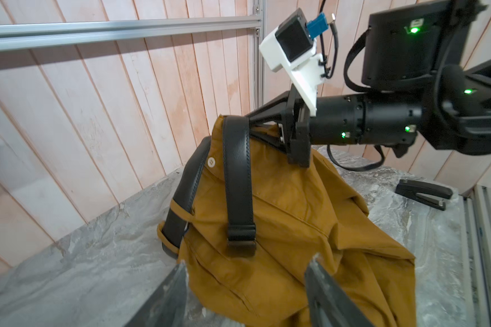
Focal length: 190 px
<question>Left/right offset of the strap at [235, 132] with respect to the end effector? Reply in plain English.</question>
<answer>From here, 0.014 m left.</answer>
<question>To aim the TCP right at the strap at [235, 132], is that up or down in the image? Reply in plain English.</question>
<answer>Head up to aim at the strap at [235, 132].</answer>
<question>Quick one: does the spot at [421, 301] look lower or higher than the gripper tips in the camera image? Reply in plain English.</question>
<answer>In the camera image, the spot at [421, 301] appears lower than the gripper tips.</answer>
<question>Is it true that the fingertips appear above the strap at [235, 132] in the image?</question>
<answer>No.</answer>
